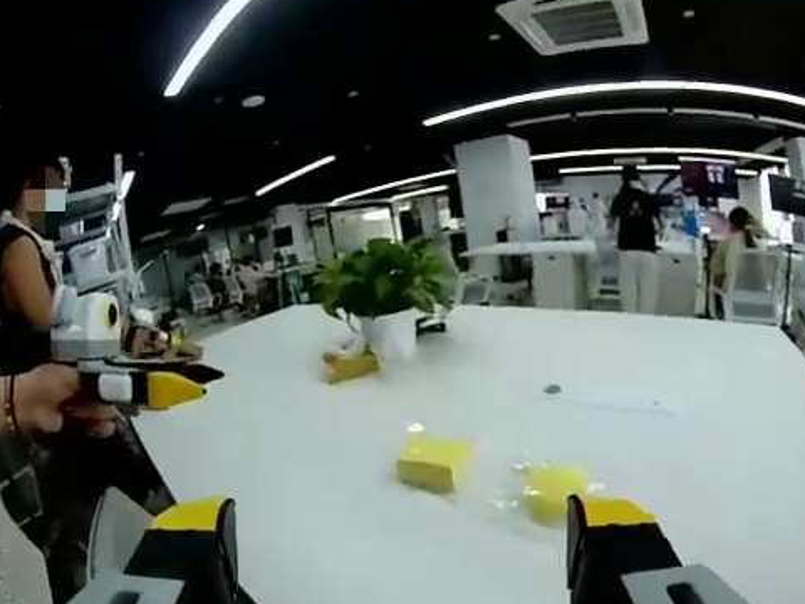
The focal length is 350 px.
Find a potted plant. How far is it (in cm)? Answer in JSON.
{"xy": [378, 286], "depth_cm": 79.7}
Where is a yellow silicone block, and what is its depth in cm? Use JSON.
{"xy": [435, 462], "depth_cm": 44.9}
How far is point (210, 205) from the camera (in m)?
5.273
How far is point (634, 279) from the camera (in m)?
2.385
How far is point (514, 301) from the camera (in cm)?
422.8
